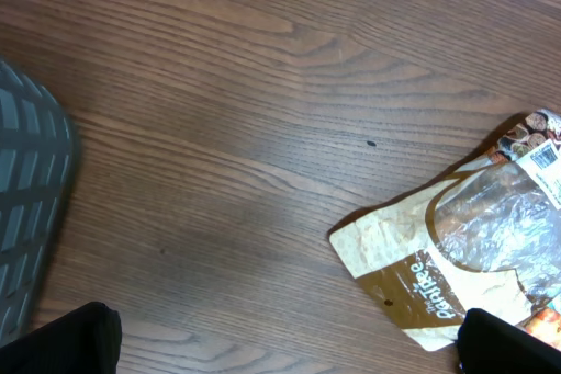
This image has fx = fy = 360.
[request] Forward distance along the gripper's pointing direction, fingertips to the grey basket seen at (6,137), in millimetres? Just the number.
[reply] 107
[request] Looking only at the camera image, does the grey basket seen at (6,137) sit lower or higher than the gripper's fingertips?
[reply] higher
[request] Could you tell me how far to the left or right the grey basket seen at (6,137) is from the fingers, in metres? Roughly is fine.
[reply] left by 0.15
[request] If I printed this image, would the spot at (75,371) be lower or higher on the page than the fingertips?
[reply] lower
